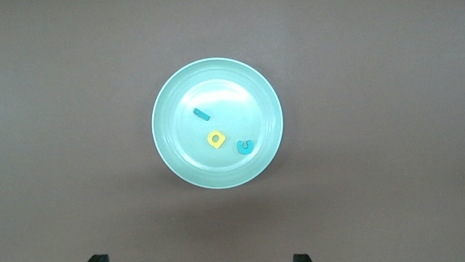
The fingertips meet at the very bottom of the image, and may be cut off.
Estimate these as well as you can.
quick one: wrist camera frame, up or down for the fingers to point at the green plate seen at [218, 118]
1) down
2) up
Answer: 2)
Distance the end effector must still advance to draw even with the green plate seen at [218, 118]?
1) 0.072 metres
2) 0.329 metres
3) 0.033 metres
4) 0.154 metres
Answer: 2)
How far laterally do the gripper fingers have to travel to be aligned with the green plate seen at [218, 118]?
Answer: Right by 0.004 metres
